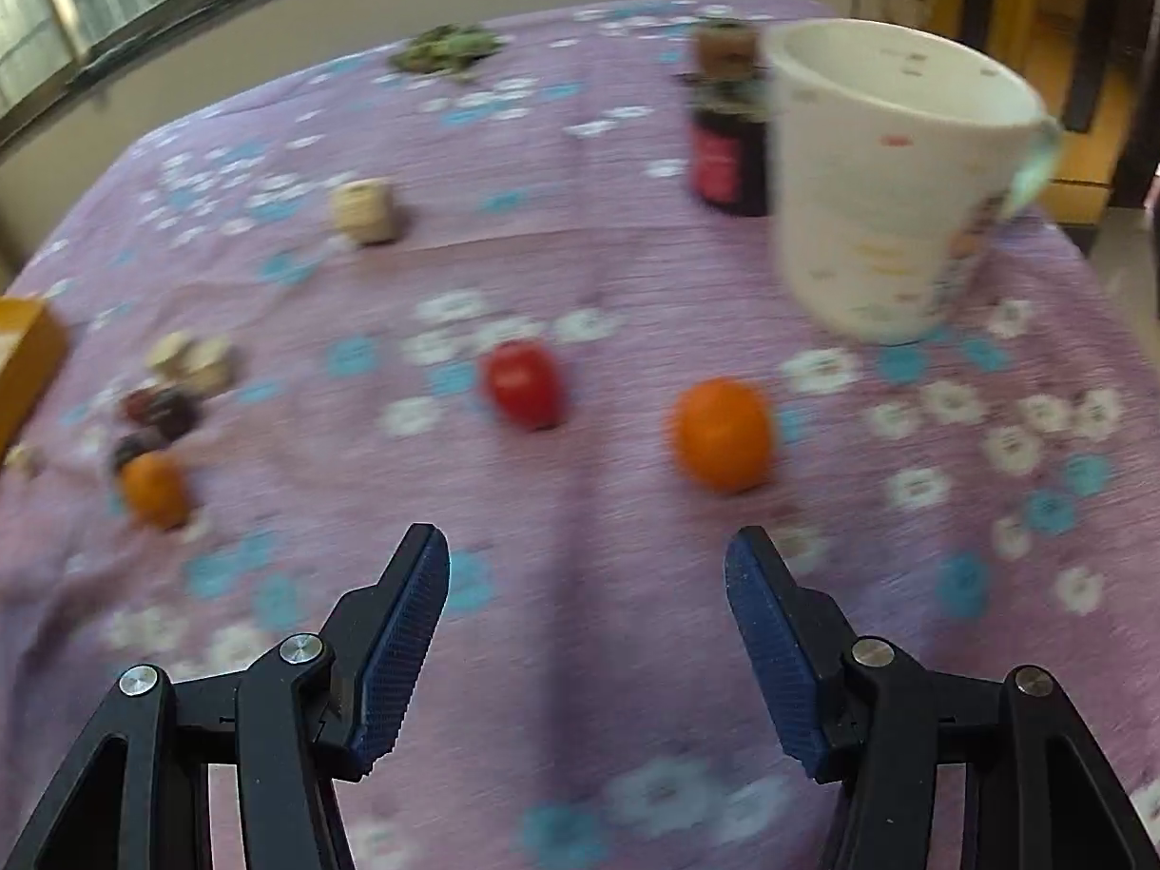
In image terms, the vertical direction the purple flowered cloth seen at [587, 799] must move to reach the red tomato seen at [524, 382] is up.
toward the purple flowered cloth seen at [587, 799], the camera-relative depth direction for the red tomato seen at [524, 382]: closer
